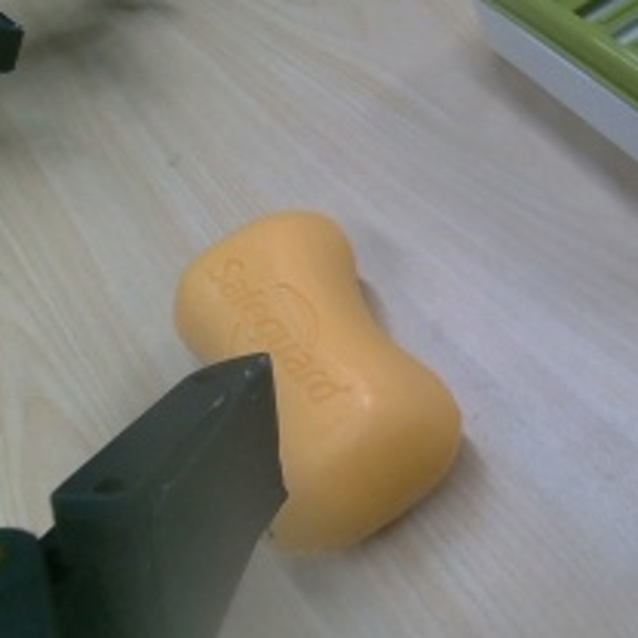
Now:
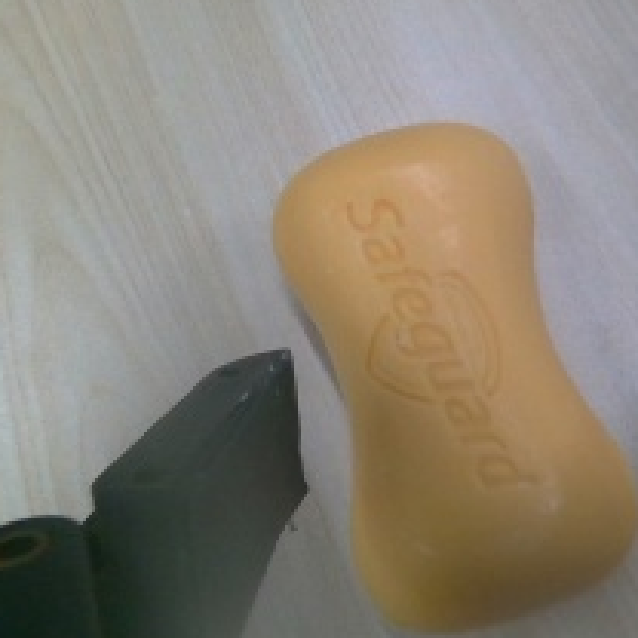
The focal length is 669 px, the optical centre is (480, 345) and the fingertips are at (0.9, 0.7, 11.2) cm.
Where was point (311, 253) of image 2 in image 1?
[190, 309]
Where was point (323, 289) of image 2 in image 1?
[199, 329]
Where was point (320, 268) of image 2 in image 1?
[195, 314]
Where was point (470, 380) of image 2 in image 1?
[297, 343]
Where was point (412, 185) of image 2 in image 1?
[250, 244]
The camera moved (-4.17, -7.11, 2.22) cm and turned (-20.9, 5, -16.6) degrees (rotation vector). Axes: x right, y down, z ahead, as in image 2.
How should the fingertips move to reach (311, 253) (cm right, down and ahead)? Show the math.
Same point in image 1: (190, 309)
Lens distortion: small
Without the rotation = (190, 309) rotated by (20.9, -5, 16.6) degrees = (143, -67)
Shift in y = -67 - 253 = -320 px
Pixels from centre = -67 - 345 = -412 px
Depth = (focal length * move down - pixels from centre * move ahead) / shift = (669 * (-7.11) - (-412) * 2.22) / (-320) = (-4756.59 - (-914.64)) / (-320) = -3841.95 / (-320) = 12.0 cm
Right of the camera = (x - centre x) * depth / focal length = (311 - 480) * 12.0 / 669 = -3.0 cm
Down from the camera = (y - centre y) * depth / focal length = (253 - 345) * 12.0 / 669 = -1.7 cm
Offset = (right, down, depth) - fingertips = (-3.0, -1.7, 12.0) - (0.9, 0.7, 11.2) = (-3.9, -2.4, 0.8) cm
Would the fingertips close on that exact spot? no
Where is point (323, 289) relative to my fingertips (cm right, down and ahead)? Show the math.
Same point in image 1: (199, 329)
Lens distortion: small
Without the rotation = (199, 329) rotated by (20.9, -5, 16.6) degrees = (151, -38)
Shift in y = -38 - 289 = -327 px
Pixels from centre = -38 - 345 = -383 px
Depth = (focal length * move down - pixels from centre * move ahead) / shift = (669 * (-7.11) - (-383) * 2.22) / (-327) = (-4756.59 - (-850.26)) / (-327) = -3906.33 / (-327) = 11.9 cm
Right of the camera = (x - centre x) * depth / focal length = (323 - 480) * 11.9 / 669 = -2.8 cm
Down from the camera = (y - centre y) * depth / focal length = (289 - 345) * 11.9 / 669 = -1.0 cm
Offset = (right, down, depth) - fingertips = (-2.8, -1.0, 11.9) - (0.9, 0.7, 11.2) = (-3.7, -1.7, 0.7) cm
Would the fingertips close on that exact spot? maybe
